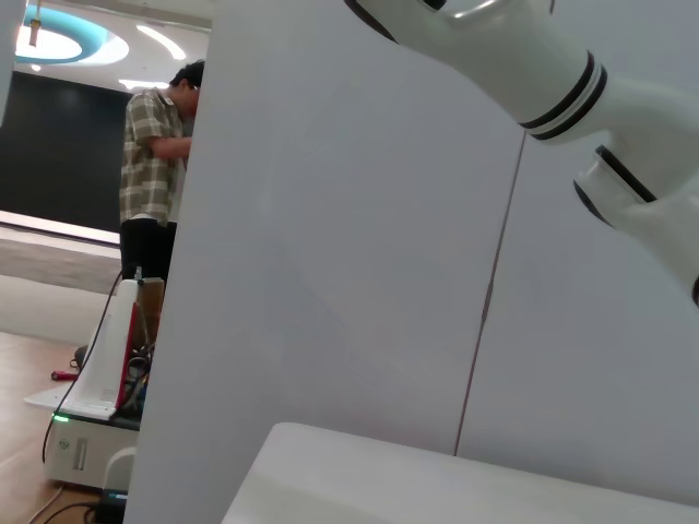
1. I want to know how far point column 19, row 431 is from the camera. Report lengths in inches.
86 in
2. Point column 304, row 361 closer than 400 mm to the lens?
no
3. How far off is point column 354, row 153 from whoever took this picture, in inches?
30 in
